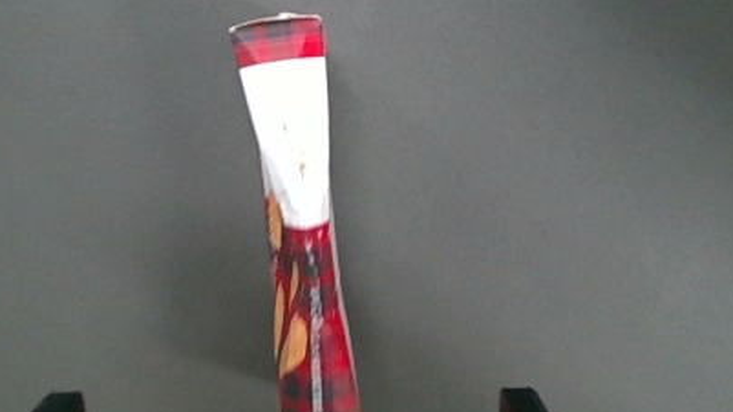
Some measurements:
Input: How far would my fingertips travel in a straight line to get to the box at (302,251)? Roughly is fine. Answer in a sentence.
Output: The Euclidean distance from the gripper fingertips to the box at (302,251) is 16 cm.
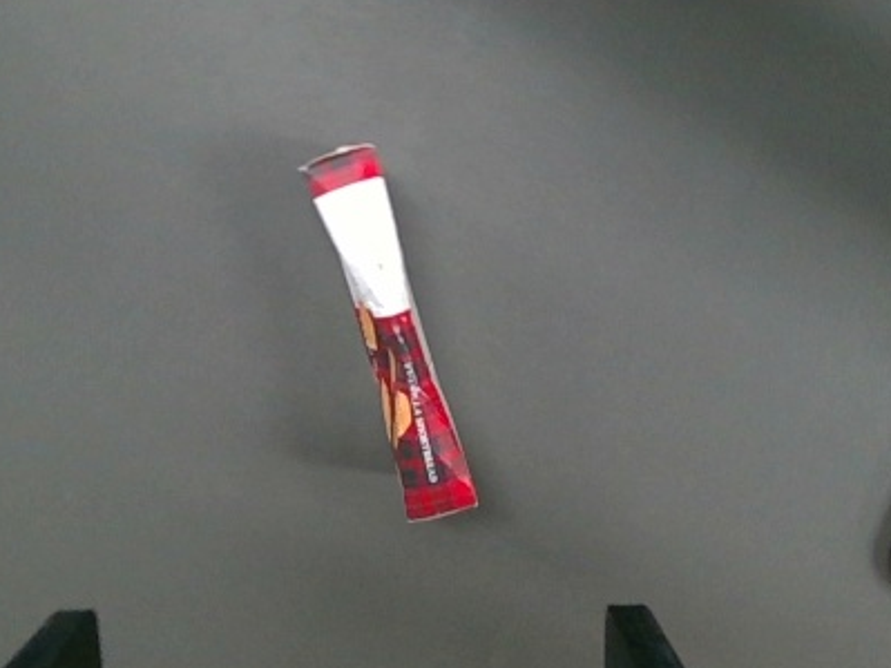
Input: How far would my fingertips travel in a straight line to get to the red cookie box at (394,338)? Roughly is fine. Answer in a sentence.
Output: The Euclidean distance from the gripper fingertips to the red cookie box at (394,338) is 32 cm.
